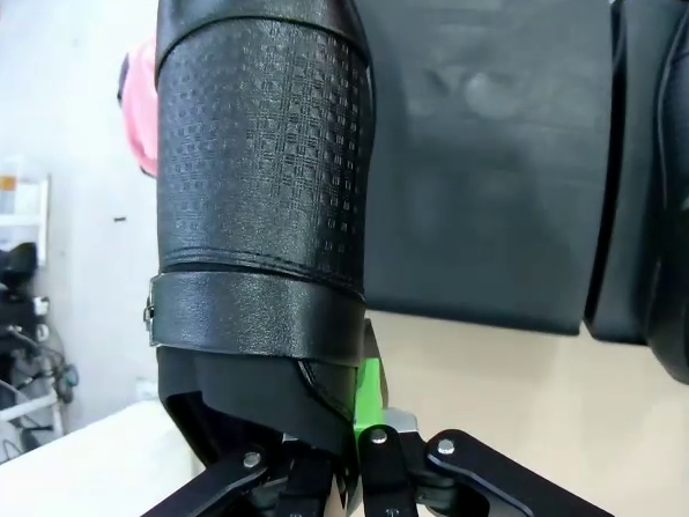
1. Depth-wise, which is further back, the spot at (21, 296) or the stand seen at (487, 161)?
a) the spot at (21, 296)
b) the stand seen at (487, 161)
a) the spot at (21, 296)
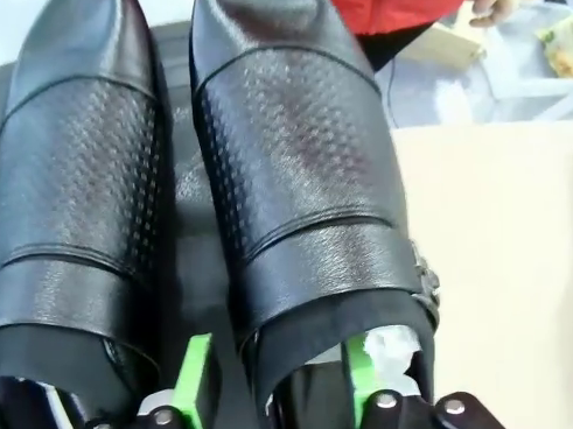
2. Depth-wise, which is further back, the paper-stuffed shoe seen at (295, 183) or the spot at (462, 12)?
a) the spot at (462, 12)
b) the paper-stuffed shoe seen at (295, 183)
a) the spot at (462, 12)
